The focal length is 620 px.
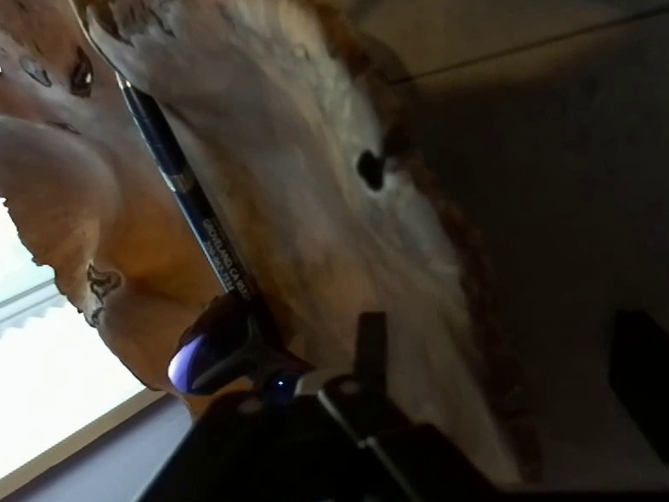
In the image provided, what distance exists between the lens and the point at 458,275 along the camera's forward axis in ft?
0.422

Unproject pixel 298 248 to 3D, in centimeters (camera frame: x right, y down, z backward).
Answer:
(-1.3, -0.1, -23.6)

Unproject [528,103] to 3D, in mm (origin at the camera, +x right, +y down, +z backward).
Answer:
(50, -38, -160)

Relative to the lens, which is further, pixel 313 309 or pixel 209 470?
pixel 313 309

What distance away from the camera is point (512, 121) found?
0.545ft

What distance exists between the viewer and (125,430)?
675mm

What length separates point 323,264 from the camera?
22.8 cm

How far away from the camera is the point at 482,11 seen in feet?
0.518

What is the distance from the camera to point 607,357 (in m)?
0.179

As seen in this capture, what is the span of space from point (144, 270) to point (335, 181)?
16.0 centimetres

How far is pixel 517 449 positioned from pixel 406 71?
4.33 inches

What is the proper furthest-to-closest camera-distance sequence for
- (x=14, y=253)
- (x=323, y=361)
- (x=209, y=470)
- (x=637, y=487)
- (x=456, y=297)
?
(x=14, y=253) > (x=323, y=361) > (x=637, y=487) > (x=456, y=297) > (x=209, y=470)

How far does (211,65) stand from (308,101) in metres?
0.037

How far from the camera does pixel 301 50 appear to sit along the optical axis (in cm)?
13.4

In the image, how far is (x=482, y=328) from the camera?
0.432 feet

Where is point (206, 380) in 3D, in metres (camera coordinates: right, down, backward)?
(-0.048, 0.049, -0.240)

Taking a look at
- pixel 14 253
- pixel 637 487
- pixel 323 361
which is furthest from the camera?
pixel 14 253

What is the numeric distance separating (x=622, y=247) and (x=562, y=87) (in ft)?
0.146

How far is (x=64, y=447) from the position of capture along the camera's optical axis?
2.138 feet

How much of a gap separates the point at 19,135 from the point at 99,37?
13.7 cm

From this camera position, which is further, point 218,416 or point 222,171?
point 222,171

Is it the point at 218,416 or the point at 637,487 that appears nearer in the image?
the point at 218,416

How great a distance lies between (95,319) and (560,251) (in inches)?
9.74
